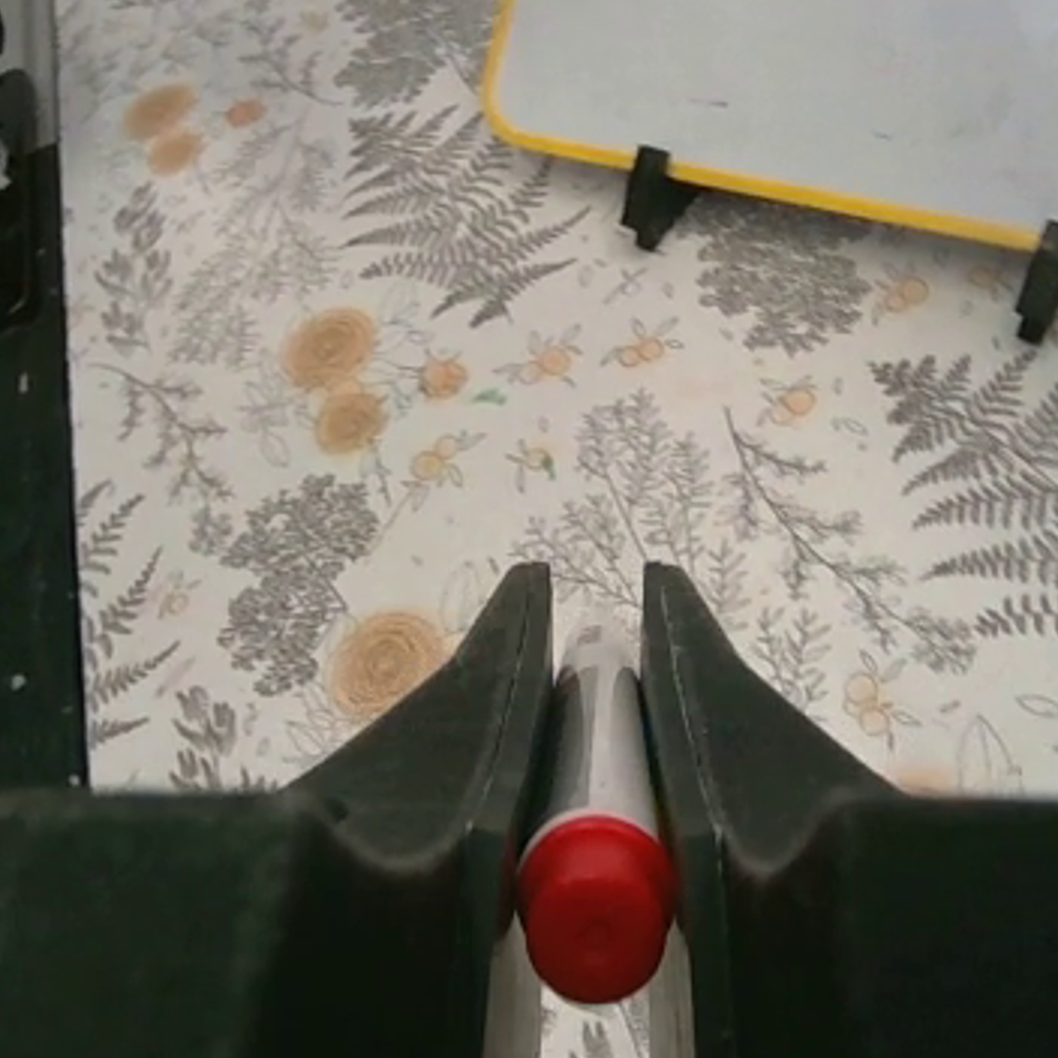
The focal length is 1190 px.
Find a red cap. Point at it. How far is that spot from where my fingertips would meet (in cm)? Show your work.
Where the fingertips would meet: at (603, 592), depth ≈ 14.9 cm
Red cap: at (596, 879), depth ≈ 7.4 cm
Forward = object depth - fingertip depth = 7.4 - 14.9 = -7.5 cm
Right of the fingertips ≈ 0.0 cm
Down from the fingertips ≈ 0.9 cm
Straight-line distance = sqrt(forward^2 + right^2 + down^2) = sqrt((-7.5)^2 + 0.0^2 + 0.9^2) = 7.6 cm
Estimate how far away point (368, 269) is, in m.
0.49
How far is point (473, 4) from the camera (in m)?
0.58
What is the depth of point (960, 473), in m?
0.37
